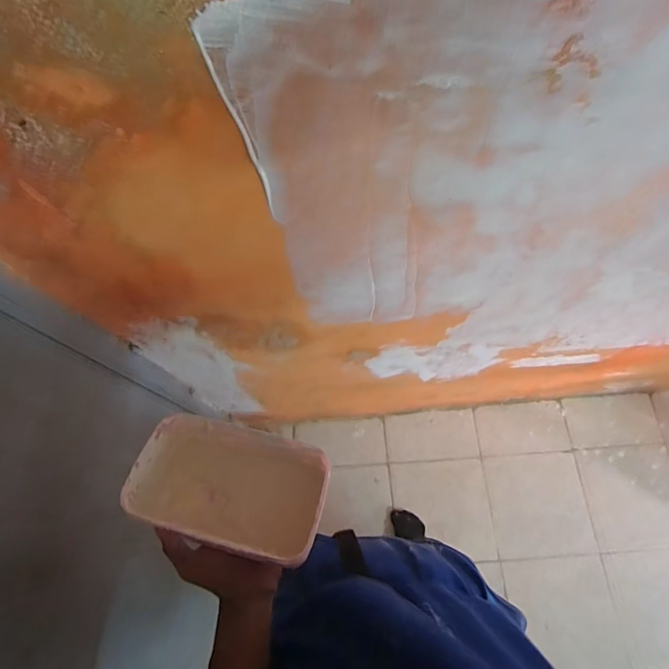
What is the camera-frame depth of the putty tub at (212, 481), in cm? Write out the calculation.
Opposite edges: (136, 459), (322, 514)
Real span across the view ≈ 19.7 cm
Span in pixels = √((322 - 136)² + (514 - 459)²) = 194 px
Focal length ≈ 430 px
Distance from the camera = focal length · real span / span in pixels = 430 · 19.7 / 194 = 43.7 cm
